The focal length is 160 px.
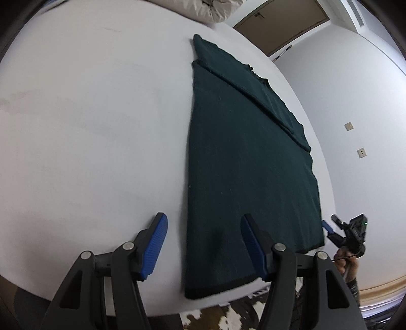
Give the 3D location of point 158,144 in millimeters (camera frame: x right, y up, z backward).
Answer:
(-40, 29, -140)

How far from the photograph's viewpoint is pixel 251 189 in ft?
0.645

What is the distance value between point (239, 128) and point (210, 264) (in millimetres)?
193

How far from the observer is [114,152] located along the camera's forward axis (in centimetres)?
11.1

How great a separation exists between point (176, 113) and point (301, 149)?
0.443 metres

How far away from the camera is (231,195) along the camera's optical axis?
0.170 meters

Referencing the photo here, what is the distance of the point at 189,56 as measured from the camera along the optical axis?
0.768 ft

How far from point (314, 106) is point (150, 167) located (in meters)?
2.249

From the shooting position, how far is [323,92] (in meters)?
1.380

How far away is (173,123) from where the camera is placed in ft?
0.522

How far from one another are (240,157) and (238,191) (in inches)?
2.01

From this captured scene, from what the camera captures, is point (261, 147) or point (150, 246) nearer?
point (150, 246)

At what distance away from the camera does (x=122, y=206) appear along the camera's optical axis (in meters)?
0.104

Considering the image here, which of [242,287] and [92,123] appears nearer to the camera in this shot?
[92,123]

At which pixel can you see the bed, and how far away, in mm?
[89,114], 103 mm

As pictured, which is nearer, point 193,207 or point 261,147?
point 193,207

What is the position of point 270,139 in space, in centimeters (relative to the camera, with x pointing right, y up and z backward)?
(14.7, 7.5, -30.2)

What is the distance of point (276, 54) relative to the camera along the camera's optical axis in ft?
7.012
